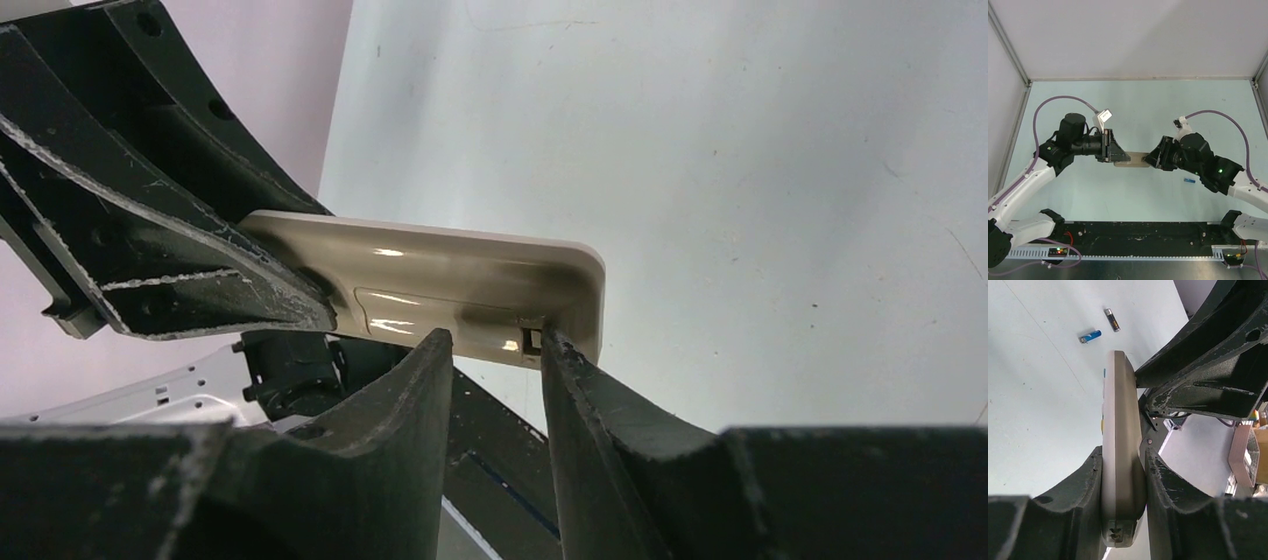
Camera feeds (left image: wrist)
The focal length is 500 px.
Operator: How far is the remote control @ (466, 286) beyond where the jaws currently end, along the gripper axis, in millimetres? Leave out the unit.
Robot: 14
